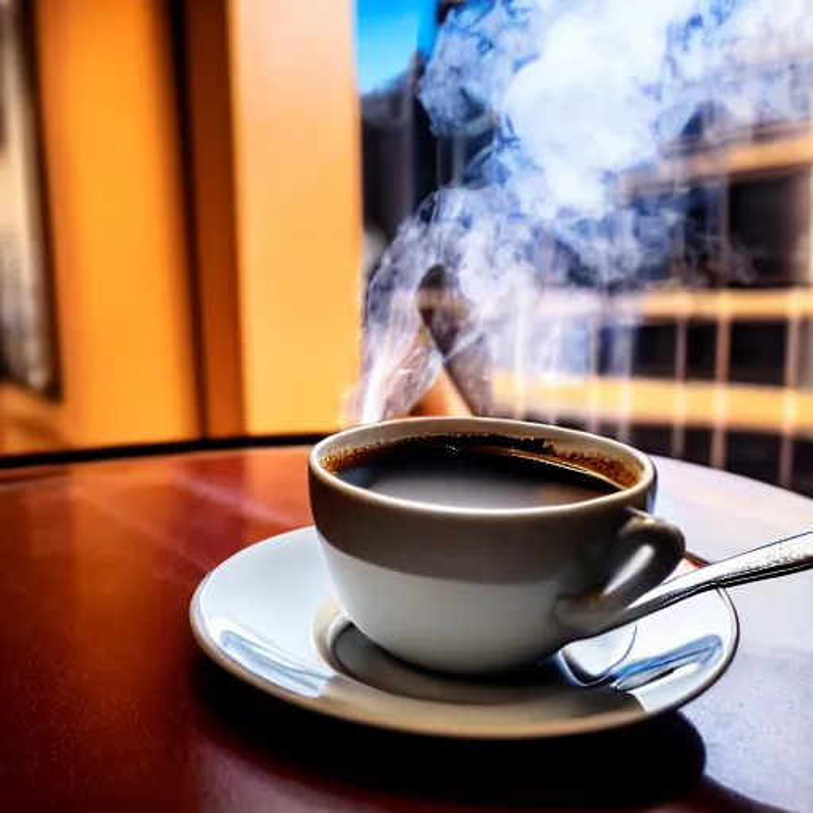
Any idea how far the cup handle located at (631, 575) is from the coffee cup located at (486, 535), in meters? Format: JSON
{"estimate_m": 0.044}
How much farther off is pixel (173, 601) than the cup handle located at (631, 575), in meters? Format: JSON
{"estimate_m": 0.081}
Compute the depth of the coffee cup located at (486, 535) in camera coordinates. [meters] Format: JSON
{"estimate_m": 0.361}
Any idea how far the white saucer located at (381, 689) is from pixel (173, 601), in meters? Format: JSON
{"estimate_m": 0.110}
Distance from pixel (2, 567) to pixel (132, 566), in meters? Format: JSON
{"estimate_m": 0.047}
